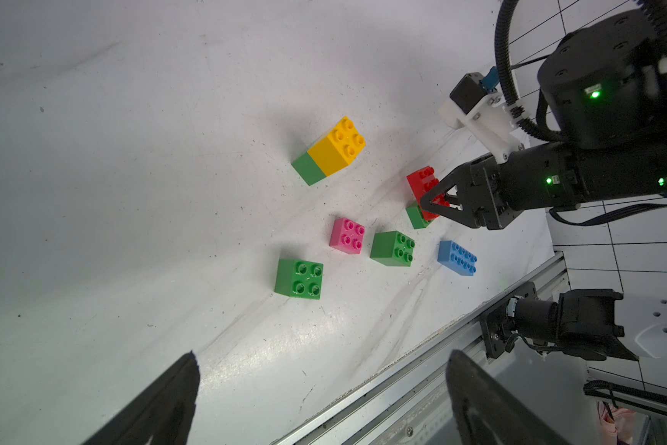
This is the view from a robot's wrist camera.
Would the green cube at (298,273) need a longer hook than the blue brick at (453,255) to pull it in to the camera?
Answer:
no
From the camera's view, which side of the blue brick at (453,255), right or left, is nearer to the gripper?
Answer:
left
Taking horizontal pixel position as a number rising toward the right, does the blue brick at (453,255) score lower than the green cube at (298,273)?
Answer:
no
